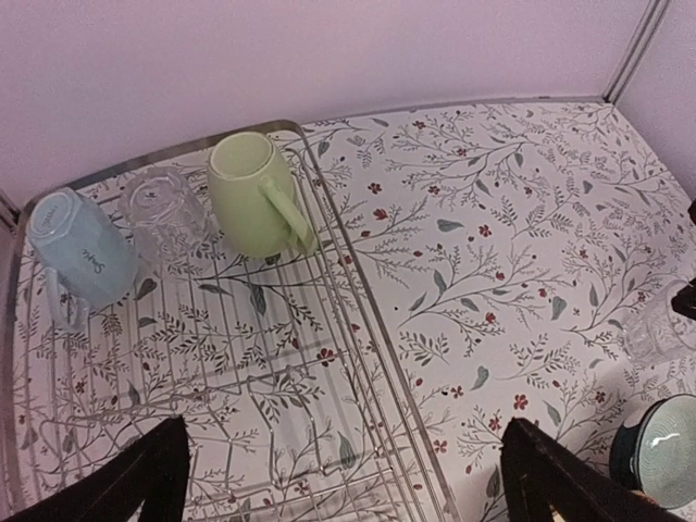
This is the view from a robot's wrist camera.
### Nudge the light blue mug @ (76, 256) a little rightward in the picture: are the pale yellow-green mug @ (256, 190) and the light blue mug @ (76, 256) then further apart or closer together?
closer together

### Knock the pale yellow-green mug @ (256, 190) into the light blue mug @ (76, 256): which way does the light blue mug @ (76, 256) go on camera, right or left?
left

